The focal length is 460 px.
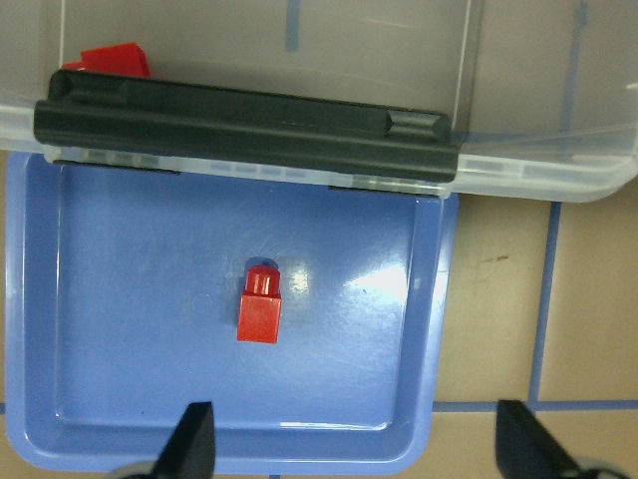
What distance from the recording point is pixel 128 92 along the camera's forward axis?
0.638ft

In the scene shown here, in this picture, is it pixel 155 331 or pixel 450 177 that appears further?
pixel 155 331

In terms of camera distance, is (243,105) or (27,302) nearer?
(243,105)

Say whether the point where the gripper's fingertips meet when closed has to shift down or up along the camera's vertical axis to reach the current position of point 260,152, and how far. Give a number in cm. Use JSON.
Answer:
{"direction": "up", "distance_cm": 9.6}

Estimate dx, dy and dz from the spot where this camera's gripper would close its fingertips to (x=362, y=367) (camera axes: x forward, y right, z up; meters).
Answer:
(0.240, 0.022, -0.053)

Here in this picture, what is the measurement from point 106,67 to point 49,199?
0.11m

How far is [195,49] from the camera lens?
1.153ft

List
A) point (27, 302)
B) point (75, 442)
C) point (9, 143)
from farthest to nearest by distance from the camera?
point (75, 442), point (27, 302), point (9, 143)

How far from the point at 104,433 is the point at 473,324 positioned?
323 mm

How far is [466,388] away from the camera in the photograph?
0.42 meters

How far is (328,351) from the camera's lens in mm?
395

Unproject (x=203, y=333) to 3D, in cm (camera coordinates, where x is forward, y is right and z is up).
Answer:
(38.1, -9.8, -7.8)

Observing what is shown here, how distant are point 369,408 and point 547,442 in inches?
11.96

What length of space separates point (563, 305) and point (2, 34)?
506 mm

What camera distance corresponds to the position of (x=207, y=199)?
0.37 metres

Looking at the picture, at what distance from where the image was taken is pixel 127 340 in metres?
0.37

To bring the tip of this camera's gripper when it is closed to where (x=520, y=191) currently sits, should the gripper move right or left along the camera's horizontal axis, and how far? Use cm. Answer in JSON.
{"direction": "right", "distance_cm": 8.4}

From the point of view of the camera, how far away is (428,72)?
37.4 cm

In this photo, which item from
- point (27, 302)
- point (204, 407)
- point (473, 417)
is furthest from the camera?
point (473, 417)

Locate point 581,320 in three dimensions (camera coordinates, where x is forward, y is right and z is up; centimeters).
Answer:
(42.2, 23.7, -7.5)

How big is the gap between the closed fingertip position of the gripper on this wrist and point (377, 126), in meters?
0.12

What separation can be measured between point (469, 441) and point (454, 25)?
0.36 metres

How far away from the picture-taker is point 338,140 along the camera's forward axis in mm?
201

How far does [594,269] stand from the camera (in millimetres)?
417

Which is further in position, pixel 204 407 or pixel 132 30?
pixel 132 30

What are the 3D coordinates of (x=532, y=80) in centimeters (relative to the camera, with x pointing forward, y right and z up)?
(38.6, 17.6, 13.3)

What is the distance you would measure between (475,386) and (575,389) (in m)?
0.10
